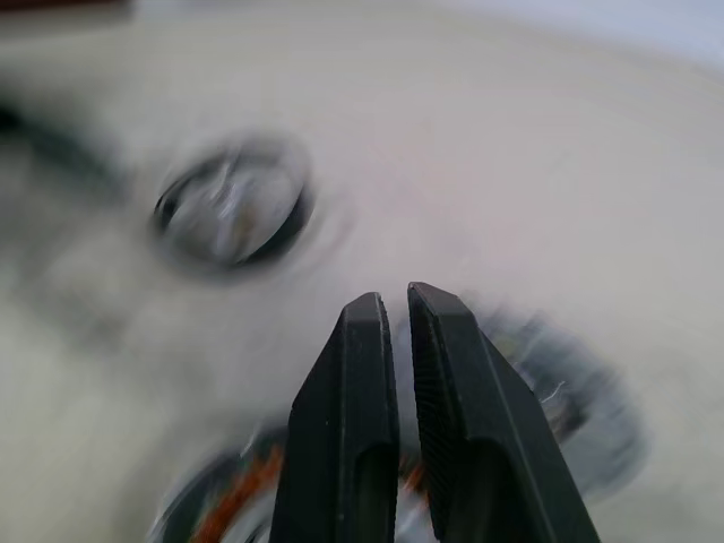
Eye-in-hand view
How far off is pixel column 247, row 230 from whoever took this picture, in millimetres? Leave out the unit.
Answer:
243
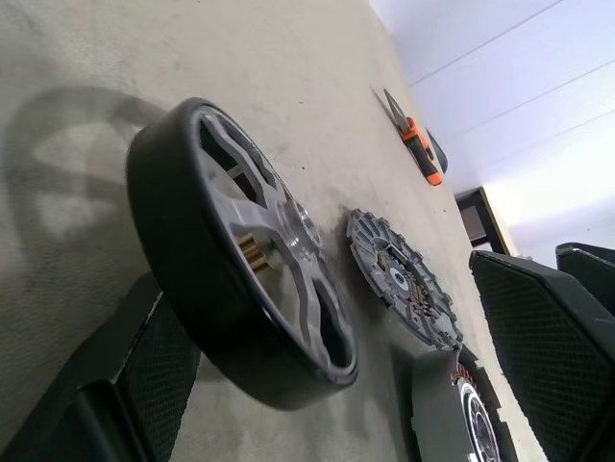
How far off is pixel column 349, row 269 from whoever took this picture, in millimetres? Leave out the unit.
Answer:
201
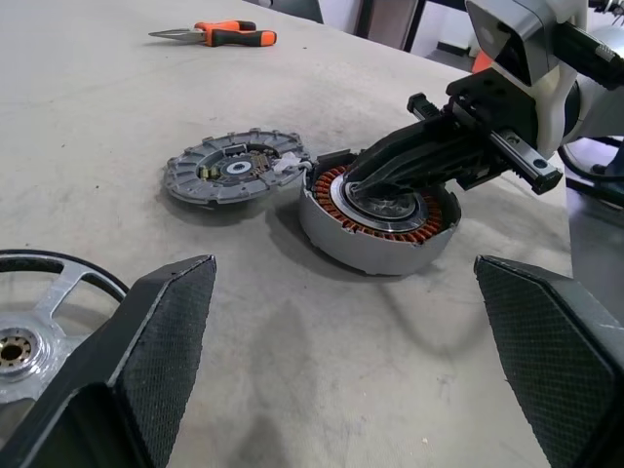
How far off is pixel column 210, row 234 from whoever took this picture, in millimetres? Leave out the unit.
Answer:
210
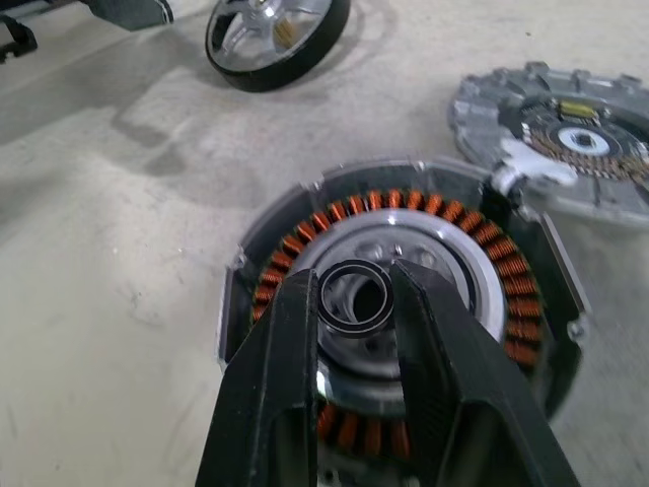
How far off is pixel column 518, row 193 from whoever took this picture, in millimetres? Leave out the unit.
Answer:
114
